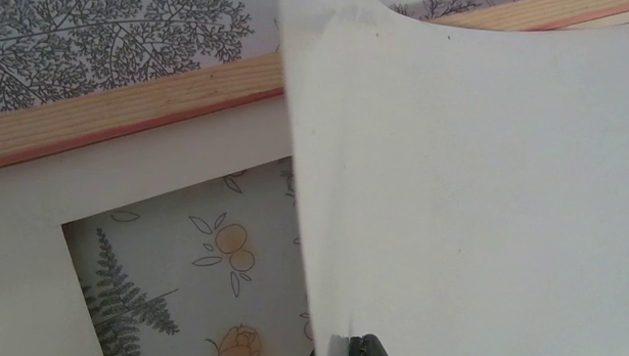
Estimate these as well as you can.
From where the picture was taken, the spot at pixel (x=113, y=92) is about 0.165 meters away.
The camera sees the spot at pixel (x=101, y=2) at a depth of 0.185 meters.
Relative to the camera, the spot at pixel (x=428, y=163) sits at a depth of 0.192 meters.
A string stretched from the spot at pixel (x=260, y=241) to the sheet at (x=539, y=210) would measure 0.129 meters.
The estimated depth of the sheet at (x=539, y=210) from the camera is 0.201 meters.
